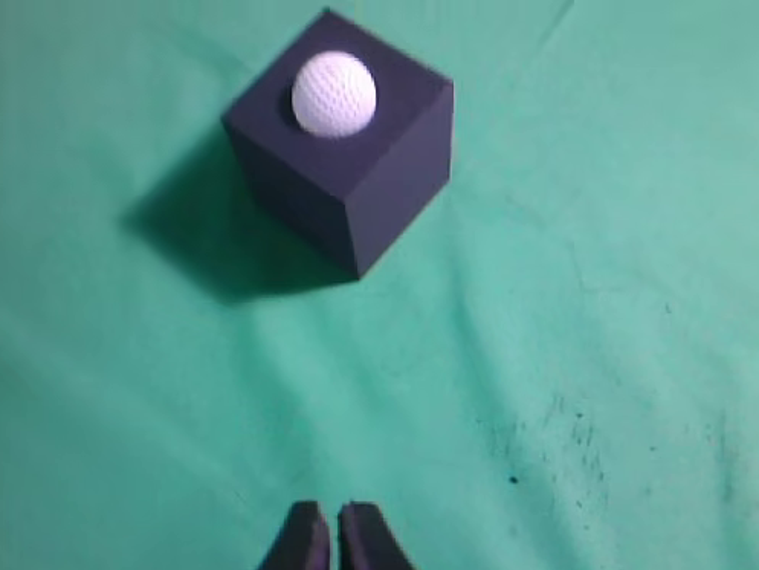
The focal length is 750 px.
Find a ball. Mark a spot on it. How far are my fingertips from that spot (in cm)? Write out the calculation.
Where the fingertips would meet: at (326, 496), depth ≈ 12.1 cm
Ball: at (333, 92), depth ≈ 35.0 cm
Forward = object depth - fingertip depth = 35.0 - 12.1 = 22.9 cm
Right of the fingertips ≈ 0.1 cm
Down from the fingertips ≈ -14.0 cm
Straight-line distance = √(forward² + right² + down²) = √(22.9² + 0.1² + (-14.0)²) = 26.8 cm
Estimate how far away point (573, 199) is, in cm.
42.3
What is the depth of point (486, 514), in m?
0.364
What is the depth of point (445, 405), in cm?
38.8
